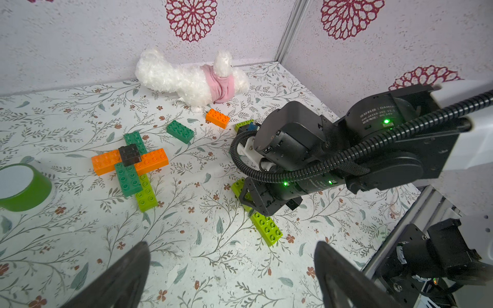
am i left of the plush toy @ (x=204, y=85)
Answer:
no
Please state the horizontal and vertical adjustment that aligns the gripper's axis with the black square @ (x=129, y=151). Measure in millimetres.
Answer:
left 208, down 65
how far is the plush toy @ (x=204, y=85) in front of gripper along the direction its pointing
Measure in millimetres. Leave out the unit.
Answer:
427
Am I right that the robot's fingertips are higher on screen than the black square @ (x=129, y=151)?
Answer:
no
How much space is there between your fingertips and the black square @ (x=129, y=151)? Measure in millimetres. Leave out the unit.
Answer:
327
